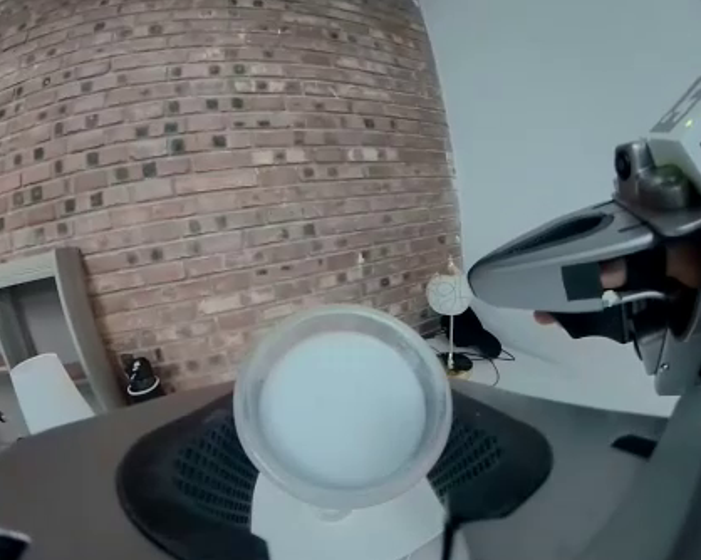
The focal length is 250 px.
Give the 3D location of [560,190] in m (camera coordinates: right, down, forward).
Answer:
(0.723, -0.290, 0.697)

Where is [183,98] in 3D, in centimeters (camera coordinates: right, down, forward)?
(-47.3, -51.1, 52.8)

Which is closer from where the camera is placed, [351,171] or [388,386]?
[388,386]

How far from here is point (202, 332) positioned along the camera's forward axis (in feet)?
2.195

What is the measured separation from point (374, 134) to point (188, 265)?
74.8 centimetres

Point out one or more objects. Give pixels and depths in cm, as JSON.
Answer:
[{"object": "round white cup", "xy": [344, 406], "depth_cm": 7.2}]

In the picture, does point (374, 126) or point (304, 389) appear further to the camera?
point (374, 126)

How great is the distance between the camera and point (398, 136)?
0.862 metres

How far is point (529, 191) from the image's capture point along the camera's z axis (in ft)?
2.604

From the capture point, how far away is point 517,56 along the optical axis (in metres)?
0.630

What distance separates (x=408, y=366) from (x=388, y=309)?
2.918 ft

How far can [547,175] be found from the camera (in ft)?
2.361

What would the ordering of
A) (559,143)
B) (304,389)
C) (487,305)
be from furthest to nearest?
(487,305), (559,143), (304,389)

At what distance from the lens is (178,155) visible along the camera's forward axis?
22.02 inches

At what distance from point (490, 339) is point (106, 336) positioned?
1.253 meters

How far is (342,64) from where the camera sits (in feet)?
2.353

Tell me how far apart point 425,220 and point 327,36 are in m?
0.796

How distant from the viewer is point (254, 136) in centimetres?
64.2
